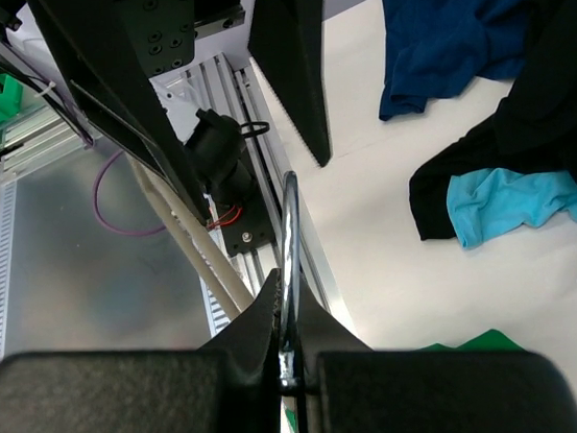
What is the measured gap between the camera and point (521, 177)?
449mm

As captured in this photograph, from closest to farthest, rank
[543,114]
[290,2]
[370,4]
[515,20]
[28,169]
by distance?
[290,2] → [543,114] → [515,20] → [370,4] → [28,169]

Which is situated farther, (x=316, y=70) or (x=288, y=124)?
(x=288, y=124)

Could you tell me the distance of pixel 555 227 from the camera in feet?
1.455

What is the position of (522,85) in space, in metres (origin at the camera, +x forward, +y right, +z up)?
(0.401, 0.231, 0.130)

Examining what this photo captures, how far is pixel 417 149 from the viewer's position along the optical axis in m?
0.541

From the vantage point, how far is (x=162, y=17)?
0.557 ft

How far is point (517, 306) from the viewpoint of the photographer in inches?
16.59

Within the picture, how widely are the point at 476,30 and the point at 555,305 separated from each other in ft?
1.158

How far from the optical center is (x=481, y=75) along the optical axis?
0.558 m

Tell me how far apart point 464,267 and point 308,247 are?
18.8 cm

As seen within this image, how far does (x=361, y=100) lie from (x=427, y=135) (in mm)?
118

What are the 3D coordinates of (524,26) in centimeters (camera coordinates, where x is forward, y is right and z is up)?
(52.8, 30.7, 24.8)

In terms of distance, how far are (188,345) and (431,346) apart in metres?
0.295

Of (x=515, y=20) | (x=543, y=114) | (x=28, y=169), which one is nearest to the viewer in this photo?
(x=543, y=114)

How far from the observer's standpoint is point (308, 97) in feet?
0.591

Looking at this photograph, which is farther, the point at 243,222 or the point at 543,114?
the point at 243,222

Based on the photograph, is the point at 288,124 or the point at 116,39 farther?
the point at 288,124

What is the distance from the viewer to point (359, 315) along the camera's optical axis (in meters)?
0.469

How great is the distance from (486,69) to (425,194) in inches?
8.27

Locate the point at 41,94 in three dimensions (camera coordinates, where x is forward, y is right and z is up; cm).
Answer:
(69.1, -41.9, 20.7)

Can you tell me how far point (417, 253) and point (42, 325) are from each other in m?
0.553

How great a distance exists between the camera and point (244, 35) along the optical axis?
737mm
